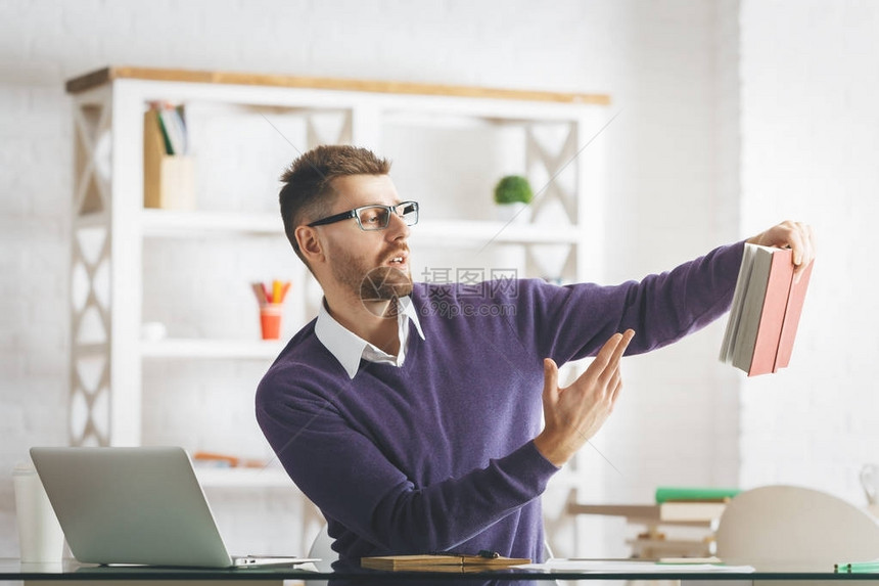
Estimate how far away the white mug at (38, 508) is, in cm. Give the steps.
Edge pixels: (32, 465), (42, 564)
Physical size ≈ 14.7 cm
Size in the image = √((42 - 32)² + (564 - 465)²) = 100 px
Focal length ≈ 2210 px
Distance from the camera = focal length · physical size / size in the image = 2210 · 14.7 / 100 = 324.9 cm
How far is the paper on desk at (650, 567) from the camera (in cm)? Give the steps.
Edge pixels: (517, 567), (753, 567)
Physical size ≈ 32.6 cm
Size in the image = 753 - 517 = 236 px
Distance from the camera = focal length · physical size / size in the image = 2210 · 32.6 / 236 = 305.3 cm
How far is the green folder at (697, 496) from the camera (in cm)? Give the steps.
Edge pixels: (654, 496), (739, 493)
Physical size ≈ 18.4 cm
Size in the image = √((739 - 654)² + (496 - 493)²) = 85 px
Distance from the camera = focal length · physical size / size in the image = 2210 · 18.4 / 85 = 478.4 cm
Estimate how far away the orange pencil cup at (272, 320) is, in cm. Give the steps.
Edge pixels: (270, 304), (270, 341)
Physical size ≈ 8.6 cm
Size in the image = 341 - 304 = 37 px
Distance from the camera = focal length · physical size / size in the image = 2210 · 8.6 / 37 = 513.7 cm
